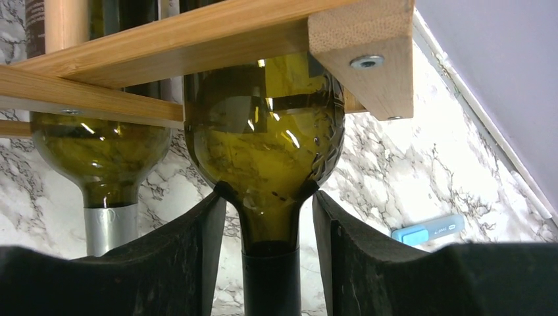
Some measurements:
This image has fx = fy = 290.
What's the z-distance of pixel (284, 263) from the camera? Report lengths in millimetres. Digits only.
130

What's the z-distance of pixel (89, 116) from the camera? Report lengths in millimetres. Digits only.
114

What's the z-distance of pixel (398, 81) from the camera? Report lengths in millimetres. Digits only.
83

